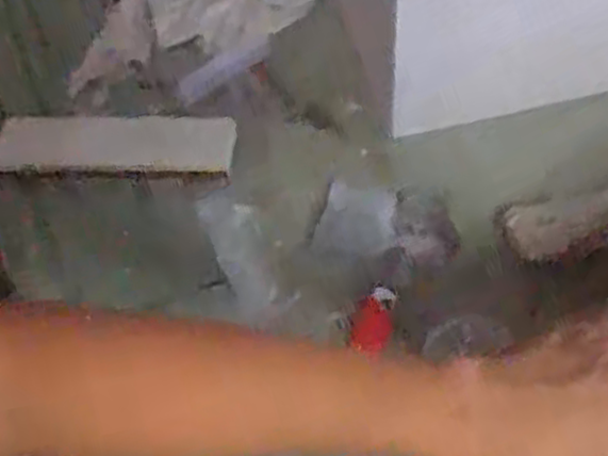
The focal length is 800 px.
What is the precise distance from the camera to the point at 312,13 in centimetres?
97.0

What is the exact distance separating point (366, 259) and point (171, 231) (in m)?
0.204

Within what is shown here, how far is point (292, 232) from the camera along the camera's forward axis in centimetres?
80.6

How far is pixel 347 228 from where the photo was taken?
795 mm

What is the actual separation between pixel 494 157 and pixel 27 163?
1.673 feet

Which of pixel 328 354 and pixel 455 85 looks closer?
pixel 328 354

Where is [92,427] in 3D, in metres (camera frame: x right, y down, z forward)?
(-0.099, 0.094, 0.380)

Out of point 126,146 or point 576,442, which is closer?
point 576,442

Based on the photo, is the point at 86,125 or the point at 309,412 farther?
the point at 86,125

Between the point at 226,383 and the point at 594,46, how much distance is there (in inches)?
24.30

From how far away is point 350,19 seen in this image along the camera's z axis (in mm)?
990

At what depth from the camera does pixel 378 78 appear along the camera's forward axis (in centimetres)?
104.5

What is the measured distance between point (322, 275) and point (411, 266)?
0.288 ft

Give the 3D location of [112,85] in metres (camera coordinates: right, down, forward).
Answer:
(-0.227, -0.168, 0.957)

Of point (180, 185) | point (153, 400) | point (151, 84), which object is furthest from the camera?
point (151, 84)

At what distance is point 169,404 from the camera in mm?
385

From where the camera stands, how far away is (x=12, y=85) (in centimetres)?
95.4

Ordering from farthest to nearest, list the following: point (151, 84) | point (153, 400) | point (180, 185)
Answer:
1. point (151, 84)
2. point (180, 185)
3. point (153, 400)

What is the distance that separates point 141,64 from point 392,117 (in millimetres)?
302

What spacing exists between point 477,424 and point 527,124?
55.4 centimetres

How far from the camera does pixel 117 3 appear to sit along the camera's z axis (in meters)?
1.047

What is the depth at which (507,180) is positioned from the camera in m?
0.922

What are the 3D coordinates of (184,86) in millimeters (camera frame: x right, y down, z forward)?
(-142, -168, 958)
